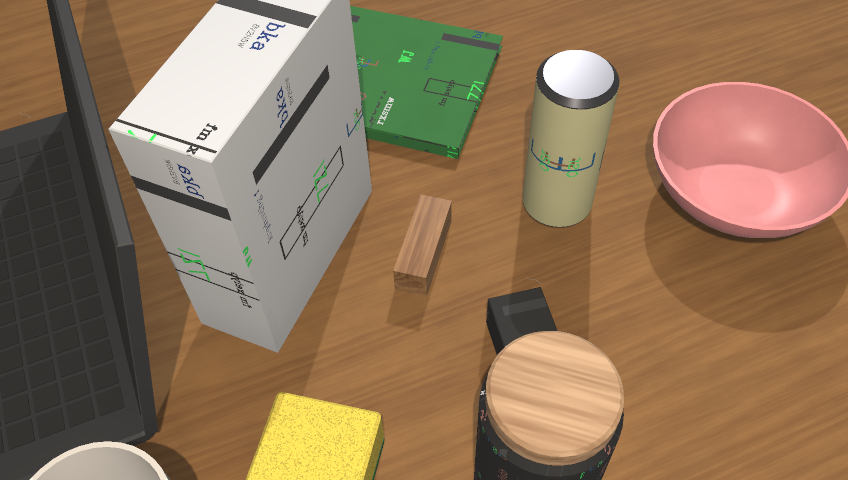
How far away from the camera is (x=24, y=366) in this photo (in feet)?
1.858

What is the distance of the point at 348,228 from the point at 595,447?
300 millimetres

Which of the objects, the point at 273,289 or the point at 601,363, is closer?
the point at 601,363

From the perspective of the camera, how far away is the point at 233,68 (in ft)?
1.493

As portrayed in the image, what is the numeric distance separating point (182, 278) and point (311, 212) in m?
0.093

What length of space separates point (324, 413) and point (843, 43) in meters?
0.561

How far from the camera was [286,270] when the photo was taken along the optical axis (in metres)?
0.549

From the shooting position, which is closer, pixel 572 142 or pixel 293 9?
pixel 293 9

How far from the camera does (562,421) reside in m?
0.396

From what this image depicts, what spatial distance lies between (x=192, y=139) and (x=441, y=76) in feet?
1.081

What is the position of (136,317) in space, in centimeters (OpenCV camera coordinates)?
(-15.0, 4.0, 44.2)

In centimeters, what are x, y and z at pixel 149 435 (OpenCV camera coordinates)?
(-17.6, 12.5, 54.2)

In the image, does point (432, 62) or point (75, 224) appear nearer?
point (75, 224)

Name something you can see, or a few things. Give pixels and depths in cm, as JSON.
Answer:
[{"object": "block", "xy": [422, 245], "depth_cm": 60.1}, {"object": "jar", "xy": [548, 411], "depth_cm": 39.9}]

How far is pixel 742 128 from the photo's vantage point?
67.0 cm

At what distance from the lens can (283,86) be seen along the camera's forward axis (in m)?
0.465

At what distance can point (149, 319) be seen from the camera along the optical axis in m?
0.599

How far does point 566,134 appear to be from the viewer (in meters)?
0.550
